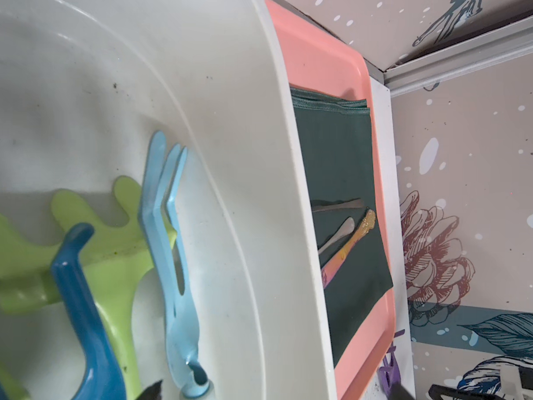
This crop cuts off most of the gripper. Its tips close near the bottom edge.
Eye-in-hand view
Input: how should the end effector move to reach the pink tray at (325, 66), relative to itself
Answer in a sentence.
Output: The pink tray is 0.06 m to the right, 0.09 m up and 0.32 m forward.
